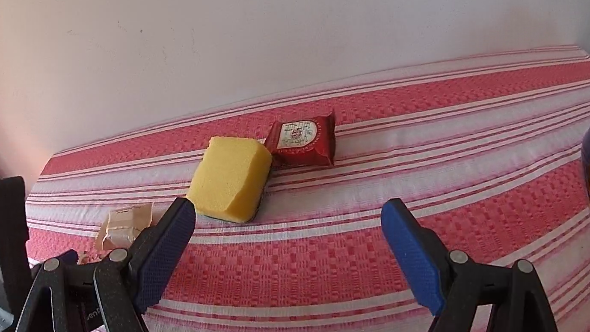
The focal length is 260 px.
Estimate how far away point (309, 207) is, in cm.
20.1
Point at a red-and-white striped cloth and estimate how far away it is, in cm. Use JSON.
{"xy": [301, 294], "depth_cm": 14.8}
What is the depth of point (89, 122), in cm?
35.5
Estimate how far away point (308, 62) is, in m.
0.320
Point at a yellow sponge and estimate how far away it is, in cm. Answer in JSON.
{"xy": [228, 182], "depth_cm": 19.4}
